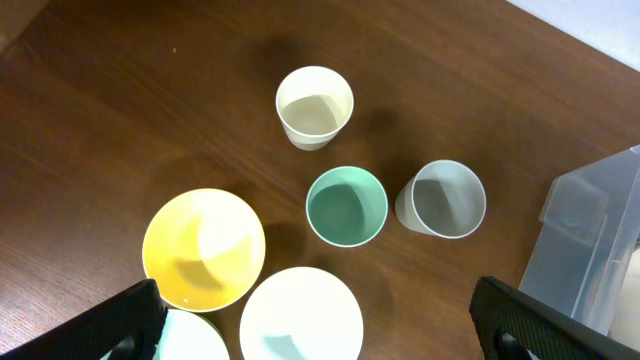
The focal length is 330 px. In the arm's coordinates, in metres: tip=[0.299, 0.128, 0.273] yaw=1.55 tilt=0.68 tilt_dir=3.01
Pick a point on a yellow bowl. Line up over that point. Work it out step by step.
Yellow bowl: pixel (203, 245)
Going straight down, the gripper lands at: (297, 266)
Error right in the image ≈ -0.106 m
Error up in the image ≈ 0.021 m
Image right, in the arm's axes = (cos(yaw), sin(yaw)) = (cos(1.55), sin(1.55)) = (0.021, 1.000)
Image up, in the arm's axes = (-sin(yaw), cos(yaw)) = (-1.000, 0.021)
Move = error right * image right + error up * image up = -0.106 * (0.021, 1.000) + 0.021 * (-1.000, 0.021) = (-0.023, -0.106) m
Goal = tip + move = (0.299, 0.128) + (-0.023, -0.106) = (0.276, 0.022) m
Length of the move = sqrt((-0.023)^2 + (-0.106)^2) = 0.108 m
Lined up before moving (within 0.02 m)? 0.108 >= 0.02, so no
